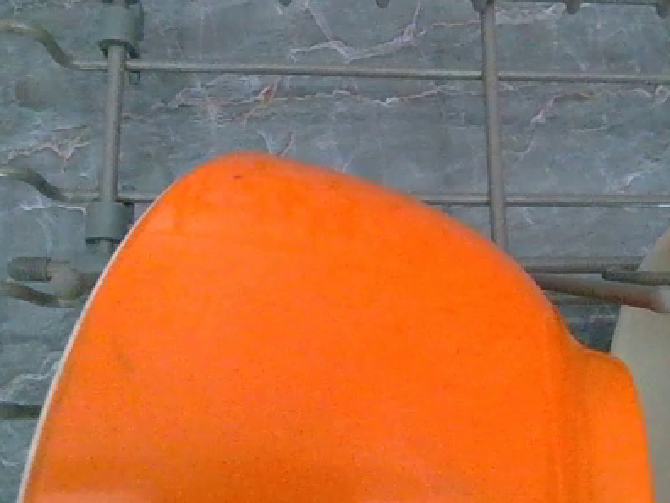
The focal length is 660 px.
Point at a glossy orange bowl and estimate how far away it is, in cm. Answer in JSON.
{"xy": [330, 441], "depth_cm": 6.4}
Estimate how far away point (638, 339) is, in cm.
18.6
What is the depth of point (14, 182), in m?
0.21
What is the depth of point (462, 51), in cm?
23.6
